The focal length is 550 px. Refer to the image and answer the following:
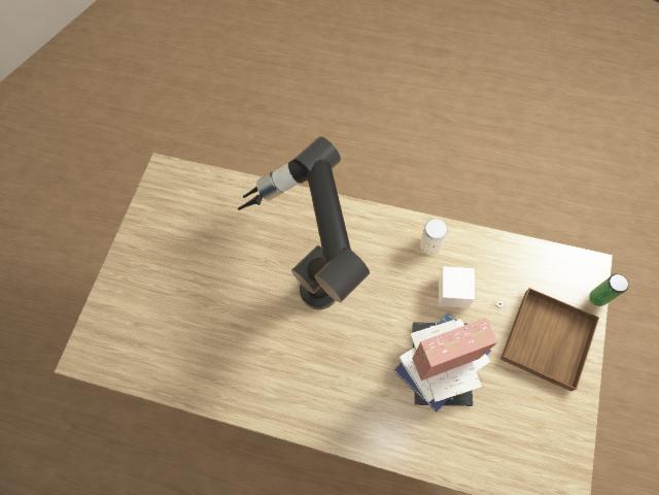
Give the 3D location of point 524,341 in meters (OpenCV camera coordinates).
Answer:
(0.544, 0.263, 1.523)

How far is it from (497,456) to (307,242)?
79.1 centimetres

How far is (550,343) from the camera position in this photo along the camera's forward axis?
1517mm

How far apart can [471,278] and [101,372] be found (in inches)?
42.19

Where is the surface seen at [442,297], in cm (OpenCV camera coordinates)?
(31.0, 13.7, 150.4)

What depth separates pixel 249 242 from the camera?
1677 mm

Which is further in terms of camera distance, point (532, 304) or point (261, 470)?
point (261, 470)

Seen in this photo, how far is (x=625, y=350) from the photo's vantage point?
90.90 inches

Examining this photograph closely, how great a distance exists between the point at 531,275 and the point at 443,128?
53.24 inches

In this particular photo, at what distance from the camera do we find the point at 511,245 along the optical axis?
64.35 inches

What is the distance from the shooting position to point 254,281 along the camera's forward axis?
1.630 metres

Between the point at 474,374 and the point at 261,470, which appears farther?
the point at 261,470

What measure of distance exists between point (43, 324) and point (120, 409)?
0.555 metres

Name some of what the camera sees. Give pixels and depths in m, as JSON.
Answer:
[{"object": "can", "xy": [609, 290], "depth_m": 1.449}, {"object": "tray", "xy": [550, 339], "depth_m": 1.521}, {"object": "box", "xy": [456, 287], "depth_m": 1.502}]

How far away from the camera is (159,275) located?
5.413ft

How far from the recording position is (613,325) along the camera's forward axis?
2.350 meters

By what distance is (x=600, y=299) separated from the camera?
1509 mm

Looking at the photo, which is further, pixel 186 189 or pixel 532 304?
pixel 186 189
